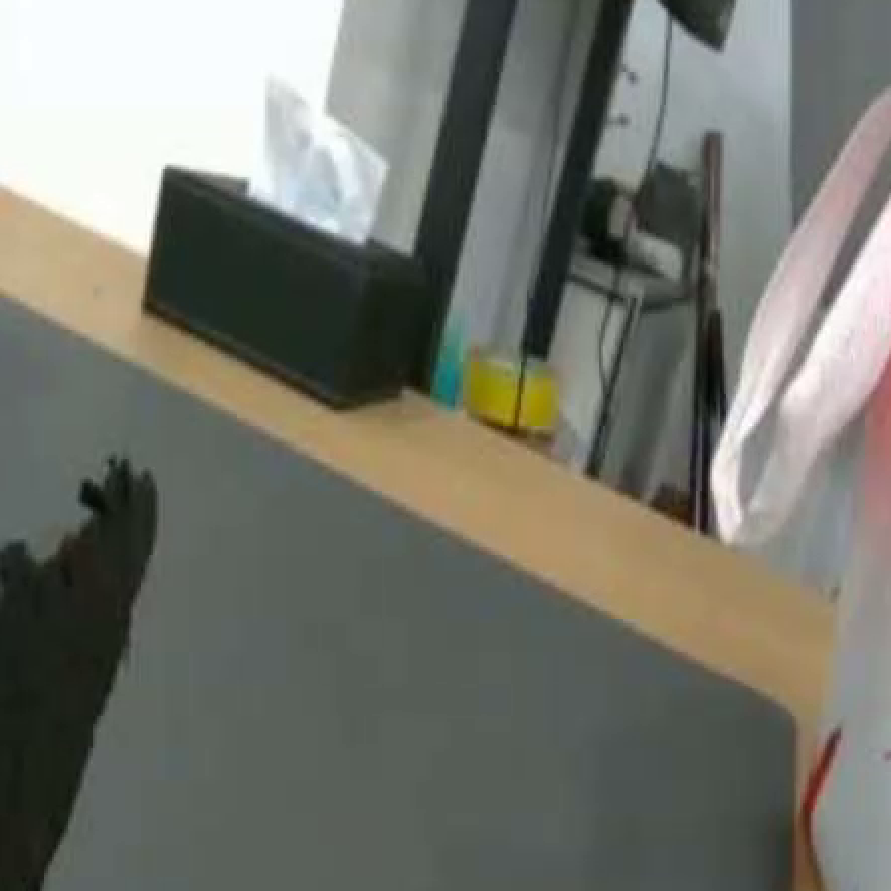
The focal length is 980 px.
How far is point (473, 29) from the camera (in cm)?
103.7
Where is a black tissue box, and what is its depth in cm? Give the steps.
Pixel: (314, 308)
Edge pixels: (156, 234), (418, 353)
Size in pixels = sqrt((418 - 156)**2 + (353 - 234)**2) = 288 px
Actual size ~ 25.5 cm
Distance = focal length * actual size / size in pixels = 980 * 25.5 / 288 = 86.8 cm
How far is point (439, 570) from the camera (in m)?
0.609
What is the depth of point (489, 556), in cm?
65.4
